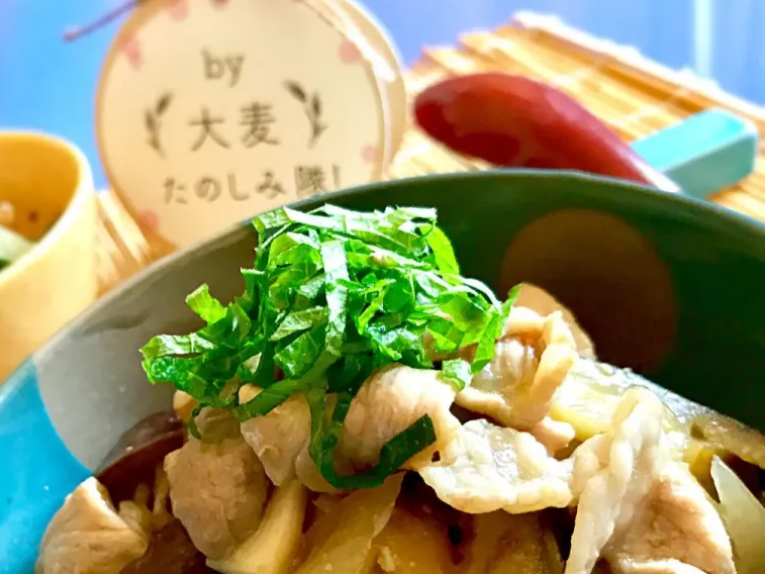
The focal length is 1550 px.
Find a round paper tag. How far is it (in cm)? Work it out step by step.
Pixel: (240, 105)
Edges: (100, 132), (397, 69)
Size in the image = sqrt((397 - 100)**2 + (132 - 69)**2) = 304 px
Real size ~ 6.3 cm
Depth = focal length * real size / size in the image = 1550 * 6.3 / 304 = 32.1 cm
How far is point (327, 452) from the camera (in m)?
0.204
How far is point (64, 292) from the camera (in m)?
0.314
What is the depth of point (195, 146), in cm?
32.8
